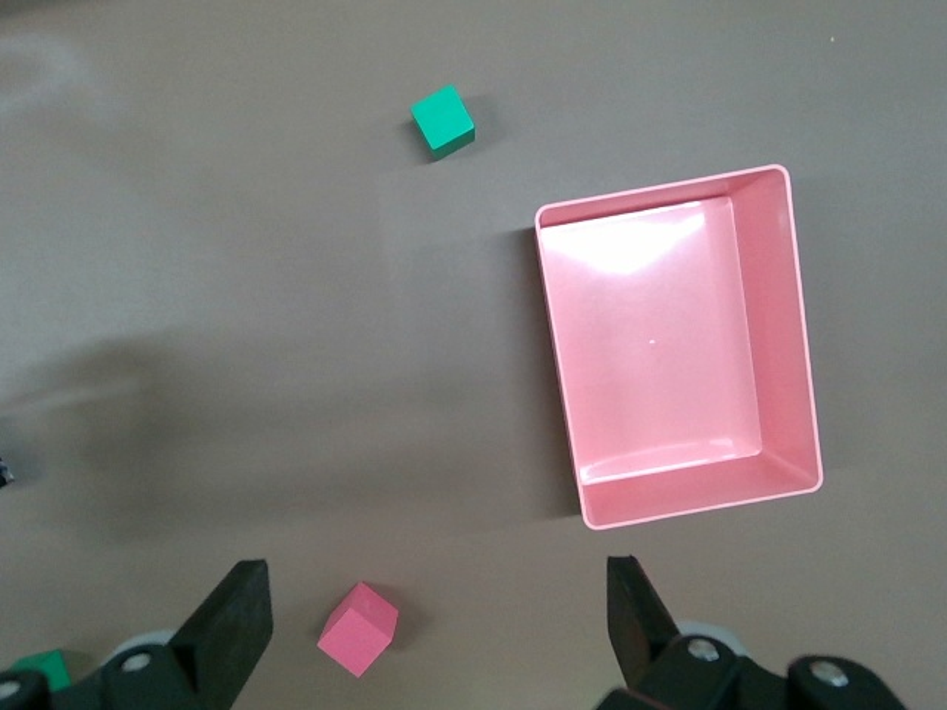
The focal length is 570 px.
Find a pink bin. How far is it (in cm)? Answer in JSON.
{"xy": [799, 318], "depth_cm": 55.1}
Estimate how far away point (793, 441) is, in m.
0.601
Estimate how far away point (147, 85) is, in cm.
61.1
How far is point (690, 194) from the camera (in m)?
0.590
